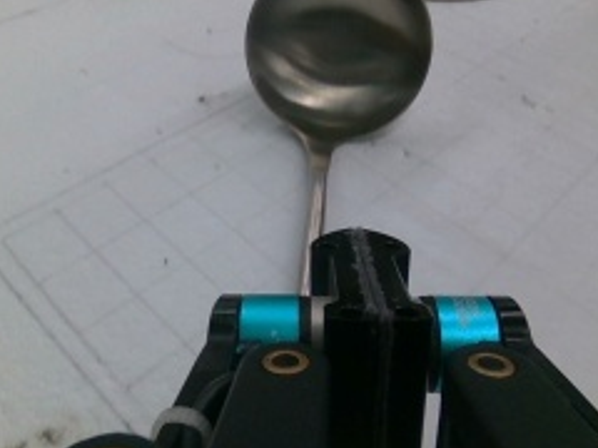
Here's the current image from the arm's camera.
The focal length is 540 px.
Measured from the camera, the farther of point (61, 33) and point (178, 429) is point (61, 33).
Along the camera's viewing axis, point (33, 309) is 158 millimeters out.
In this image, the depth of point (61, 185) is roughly 194 millimeters.
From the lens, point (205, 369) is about 74 millimeters away.
